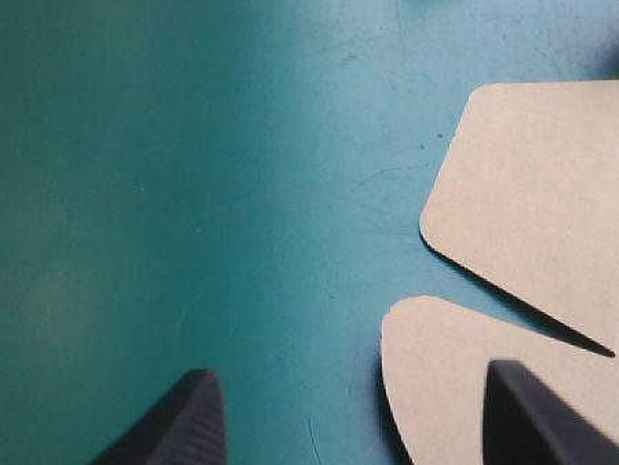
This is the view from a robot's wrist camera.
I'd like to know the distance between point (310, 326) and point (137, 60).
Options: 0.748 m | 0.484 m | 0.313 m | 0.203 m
0.203 m
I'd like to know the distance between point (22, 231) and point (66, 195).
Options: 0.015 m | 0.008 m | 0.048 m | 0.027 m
0.027 m
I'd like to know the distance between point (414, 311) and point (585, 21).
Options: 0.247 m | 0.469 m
0.247 m
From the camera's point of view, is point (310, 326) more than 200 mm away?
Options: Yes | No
Yes
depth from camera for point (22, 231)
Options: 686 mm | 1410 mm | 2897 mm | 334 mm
334 mm
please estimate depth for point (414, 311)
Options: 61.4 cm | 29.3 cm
29.3 cm
